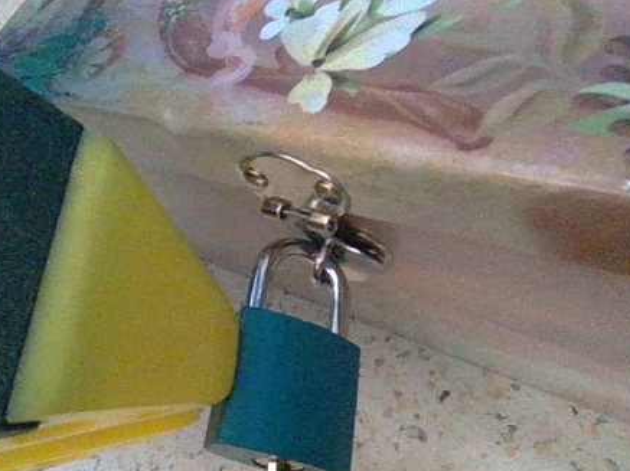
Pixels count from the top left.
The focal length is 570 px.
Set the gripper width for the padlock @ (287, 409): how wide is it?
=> Roughly 2.2 cm.
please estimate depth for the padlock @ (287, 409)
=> Roughly 9.0 cm.
